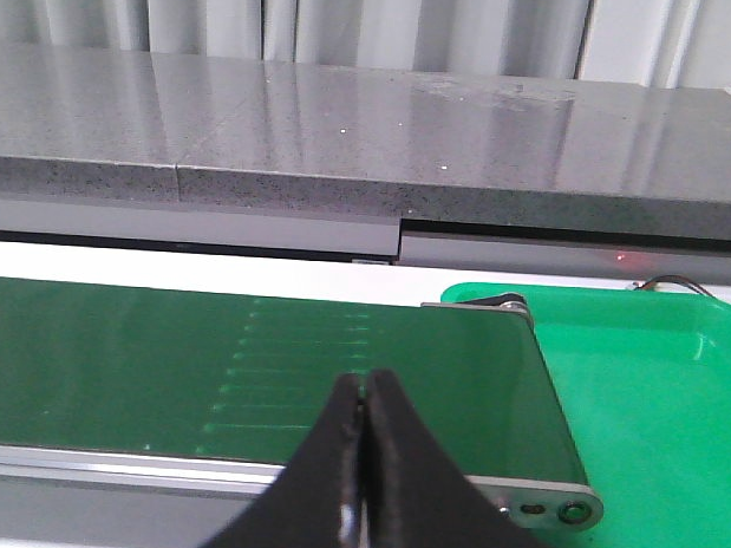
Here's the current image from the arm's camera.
What's the range from the camera to the surface at (480, 520)? No need to be exact. Don't use digits. sixty-seven millimetres
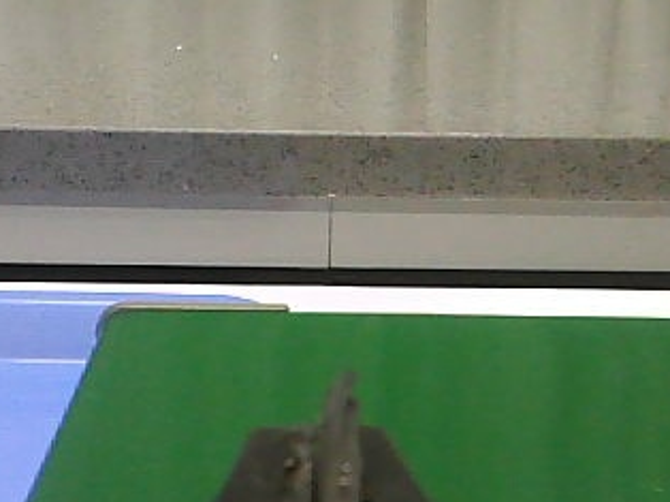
What's the range from the camera to the surface at (131, 240)? No need to be exact. Don't use digits. six hundred twenty-two millimetres
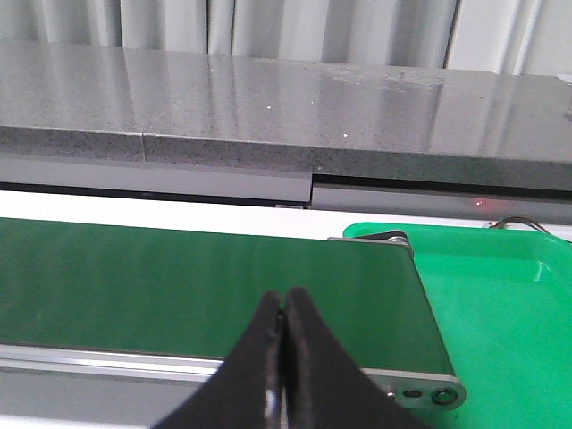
What's the range from the camera to the surface at (231, 320)? No need to be exact. Don't use digits. three hundred eleven millimetres
